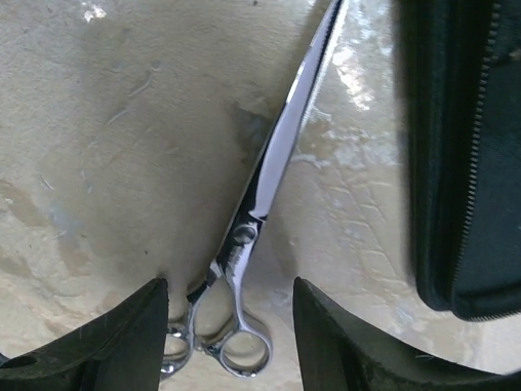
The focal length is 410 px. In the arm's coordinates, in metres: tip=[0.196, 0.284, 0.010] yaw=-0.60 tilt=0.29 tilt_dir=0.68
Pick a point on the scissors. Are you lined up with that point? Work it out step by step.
Scissors: pixel (229, 266)
Going straight down, the gripper lands at: (229, 284)
Offset right in the picture: about 0.000 m
Offset up in the picture: about 0.009 m
Picture right, in the arm's axes = (cos(yaw), sin(yaw)) = (cos(-0.60), sin(-0.60)) = (0.825, -0.565)
Picture up, in the arm's axes = (-sin(yaw), cos(yaw)) = (0.565, 0.825)
Move = offset right * picture right + offset up * picture up = 0.000 * (0.825, -0.565) + 0.009 * (0.565, 0.825) = (0.005, 0.007) m
New position = tip + move = (0.196, 0.284) + (0.005, 0.007) = (0.201, 0.291) m
Distance to move = sqrt(0.005^2 + 0.007^2) = 0.009 m
Lined up (within 0.02 m)? 0.009 < 0.02, so yes
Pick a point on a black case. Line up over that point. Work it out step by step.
Black case: pixel (482, 63)
Going straight down, the gripper lands at: (229, 284)
Offset right in the picture: about 0.055 m
Offset up in the picture: about 0.081 m
Picture right, in the arm's axes = (cos(yaw), sin(yaw)) = (cos(-0.60), sin(-0.60)) = (0.825, -0.565)
Picture up, in the arm's axes = (-sin(yaw), cos(yaw)) = (0.565, 0.825)
Move = offset right * picture right + offset up * picture up = 0.055 * (0.825, -0.565) + 0.081 * (0.565, 0.825) = (0.091, 0.036) m
New position = tip + move = (0.196, 0.284) + (0.091, 0.036) = (0.287, 0.320) m
Distance to move = sqrt(0.091^2 + 0.036^2) = 0.098 m
Already lined up (within 0.02 m)? 0.098 >= 0.02, so no
